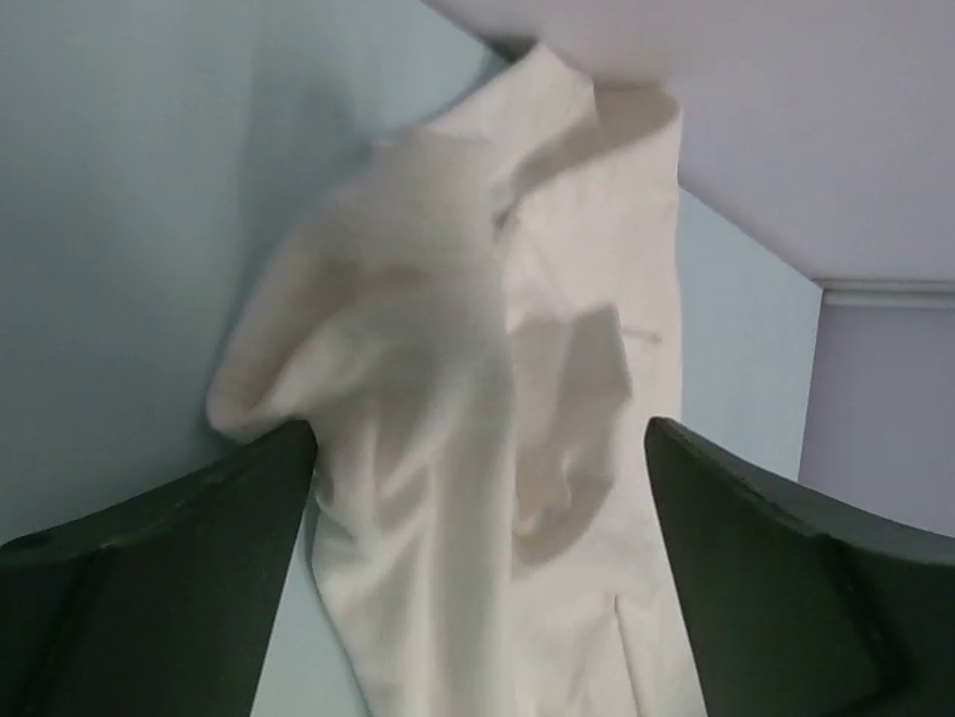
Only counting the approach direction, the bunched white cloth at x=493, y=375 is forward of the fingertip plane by 0.015 metres.
